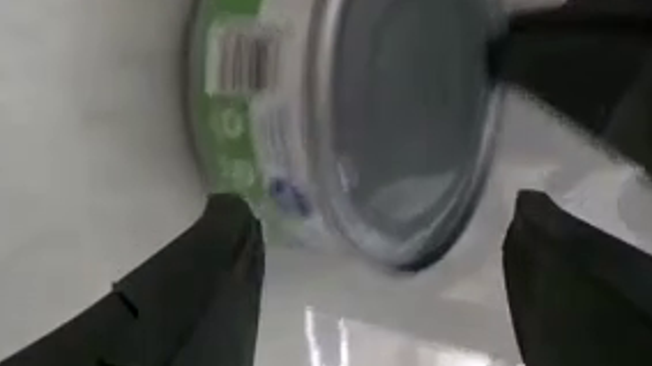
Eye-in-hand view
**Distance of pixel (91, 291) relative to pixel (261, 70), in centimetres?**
Estimated: 5.3 cm.

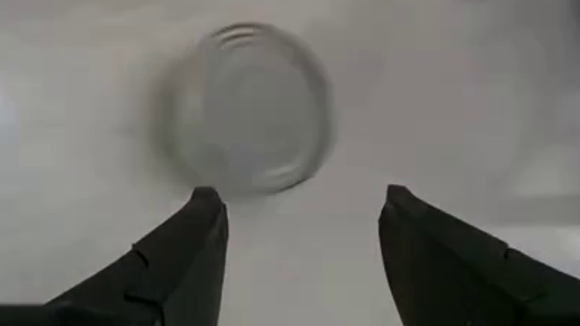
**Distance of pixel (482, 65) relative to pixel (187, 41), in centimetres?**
Estimated: 27.1 cm.

